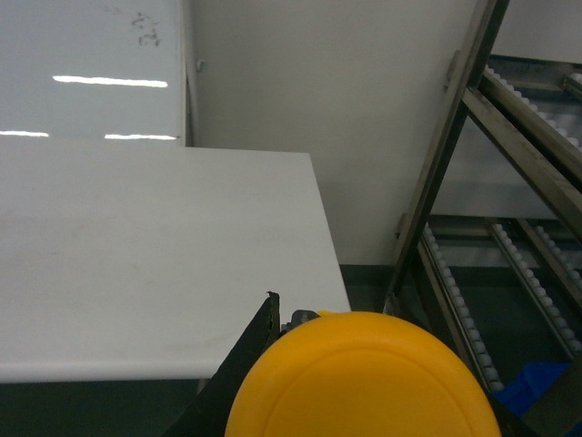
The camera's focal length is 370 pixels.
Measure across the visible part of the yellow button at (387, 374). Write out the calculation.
Real size ~ 4.3 cm
Edge pixels: (248, 374), (471, 374)
Size in the image = 471 - 248 = 223 px
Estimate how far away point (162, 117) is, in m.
0.723
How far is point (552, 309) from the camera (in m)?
1.060
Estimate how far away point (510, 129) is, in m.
0.735
